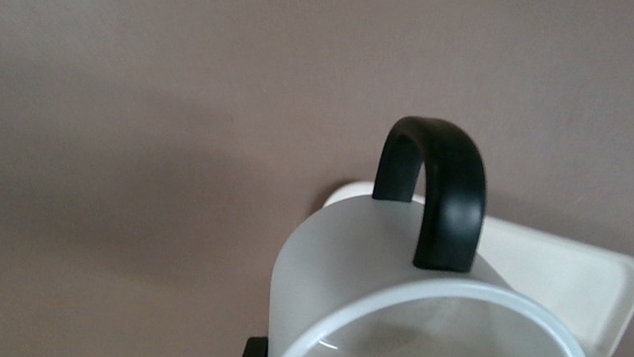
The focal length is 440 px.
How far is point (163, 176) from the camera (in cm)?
33.6
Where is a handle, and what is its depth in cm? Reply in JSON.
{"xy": [435, 142], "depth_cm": 11.7}
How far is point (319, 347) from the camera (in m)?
0.21
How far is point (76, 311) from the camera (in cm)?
35.4
